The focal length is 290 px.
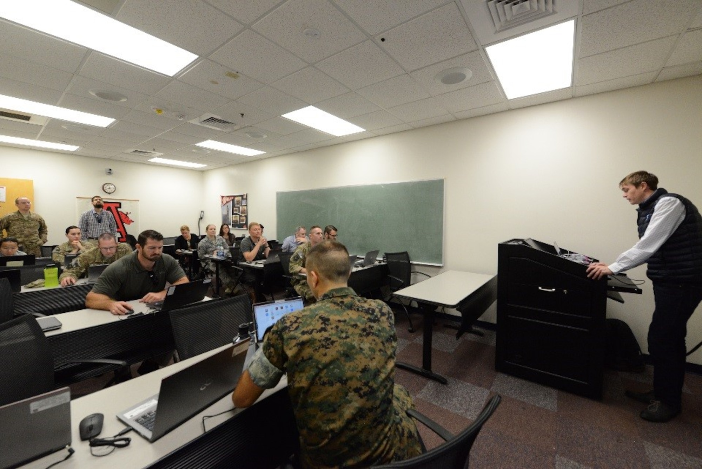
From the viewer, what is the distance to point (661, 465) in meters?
1.75

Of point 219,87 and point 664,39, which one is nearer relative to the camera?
point 664,39

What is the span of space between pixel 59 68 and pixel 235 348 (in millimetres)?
3364

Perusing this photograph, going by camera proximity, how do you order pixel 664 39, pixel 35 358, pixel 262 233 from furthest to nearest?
pixel 262 233
pixel 664 39
pixel 35 358

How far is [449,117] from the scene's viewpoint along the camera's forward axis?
390 cm

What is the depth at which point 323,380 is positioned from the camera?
983mm

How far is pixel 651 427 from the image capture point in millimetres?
2057

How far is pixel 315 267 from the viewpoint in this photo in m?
1.25

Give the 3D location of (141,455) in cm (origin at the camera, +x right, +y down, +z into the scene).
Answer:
(-69, 72, 95)

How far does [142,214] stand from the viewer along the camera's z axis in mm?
7305

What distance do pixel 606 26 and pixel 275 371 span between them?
305cm

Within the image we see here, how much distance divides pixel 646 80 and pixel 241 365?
4.26 m

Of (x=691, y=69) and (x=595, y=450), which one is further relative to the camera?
(x=691, y=69)

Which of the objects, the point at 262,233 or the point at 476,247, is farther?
the point at 262,233

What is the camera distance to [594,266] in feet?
7.27

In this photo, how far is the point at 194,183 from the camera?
8164 mm

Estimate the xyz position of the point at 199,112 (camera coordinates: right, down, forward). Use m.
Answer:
(-1.96, -1.58, 3.74)

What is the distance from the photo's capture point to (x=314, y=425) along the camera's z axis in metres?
1.00

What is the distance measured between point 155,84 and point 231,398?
3.19 meters

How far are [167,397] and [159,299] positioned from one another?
1717 millimetres

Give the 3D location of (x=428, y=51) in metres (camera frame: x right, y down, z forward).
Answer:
(0.64, -1.50, 2.38)

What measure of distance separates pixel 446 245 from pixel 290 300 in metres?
3.01

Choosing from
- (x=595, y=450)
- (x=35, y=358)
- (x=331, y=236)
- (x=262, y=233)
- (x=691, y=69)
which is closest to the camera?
(x=35, y=358)
